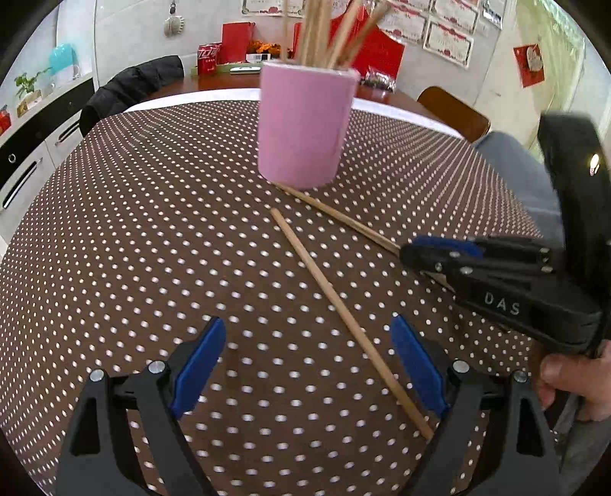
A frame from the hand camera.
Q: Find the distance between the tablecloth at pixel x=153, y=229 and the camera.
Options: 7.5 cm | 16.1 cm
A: 16.1 cm
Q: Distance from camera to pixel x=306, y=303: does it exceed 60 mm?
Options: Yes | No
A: Yes
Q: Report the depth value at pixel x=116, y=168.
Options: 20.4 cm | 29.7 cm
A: 20.4 cm
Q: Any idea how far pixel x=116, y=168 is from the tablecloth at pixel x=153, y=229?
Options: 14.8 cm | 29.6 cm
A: 14.8 cm
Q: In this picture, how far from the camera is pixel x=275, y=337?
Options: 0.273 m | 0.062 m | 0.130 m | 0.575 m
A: 0.130 m
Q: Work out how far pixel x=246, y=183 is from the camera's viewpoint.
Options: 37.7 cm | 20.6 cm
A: 20.6 cm
